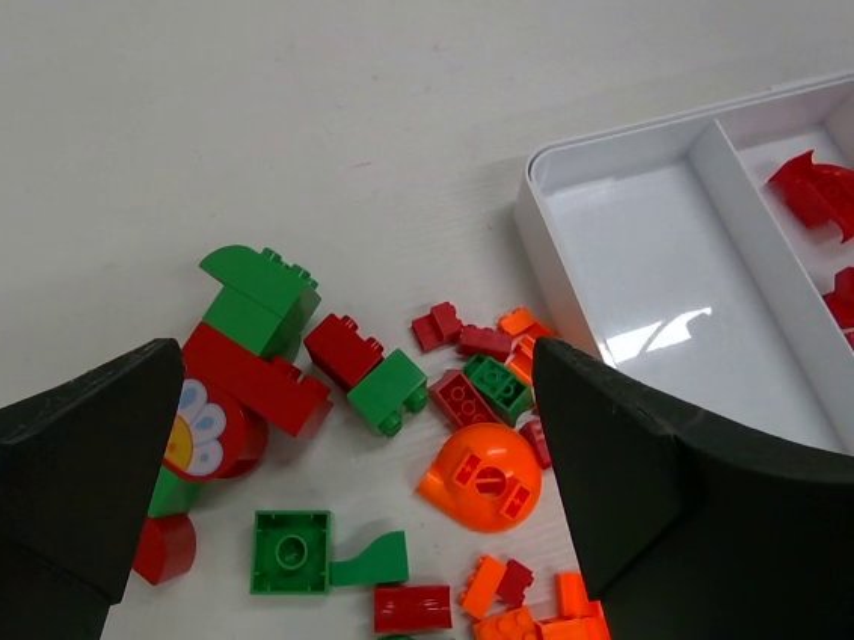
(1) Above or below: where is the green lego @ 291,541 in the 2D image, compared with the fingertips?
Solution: below
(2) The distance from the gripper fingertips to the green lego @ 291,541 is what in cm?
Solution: about 13.4 cm
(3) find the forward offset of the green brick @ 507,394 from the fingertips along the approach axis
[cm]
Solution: about 4.8 cm
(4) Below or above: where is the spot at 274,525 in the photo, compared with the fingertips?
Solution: below
